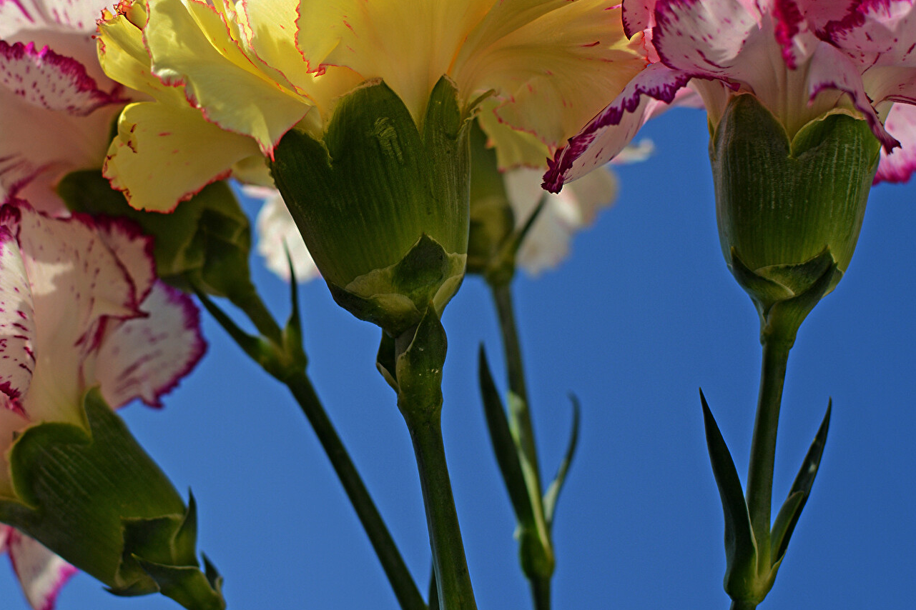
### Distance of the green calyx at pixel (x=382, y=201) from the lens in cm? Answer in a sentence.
The range from the camera to the green calyx at pixel (x=382, y=201) is 19.7 centimetres.

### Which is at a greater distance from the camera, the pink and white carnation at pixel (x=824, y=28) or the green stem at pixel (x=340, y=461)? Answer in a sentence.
Of the pink and white carnation at pixel (x=824, y=28) and the green stem at pixel (x=340, y=461), the more distant from the viewpoint is the green stem.

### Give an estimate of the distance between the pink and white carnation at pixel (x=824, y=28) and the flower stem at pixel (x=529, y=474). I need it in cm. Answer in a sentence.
The vector from the pink and white carnation at pixel (x=824, y=28) to the flower stem at pixel (x=529, y=474) has a length of 9.3 centimetres.

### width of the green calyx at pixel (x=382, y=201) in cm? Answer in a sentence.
A gripper closing on the green calyx at pixel (x=382, y=201) needs an opening of about 1.9 centimetres.

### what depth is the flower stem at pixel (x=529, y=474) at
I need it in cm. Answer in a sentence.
In this image, the depth of the flower stem at pixel (x=529, y=474) is roughly 26.2 centimetres.

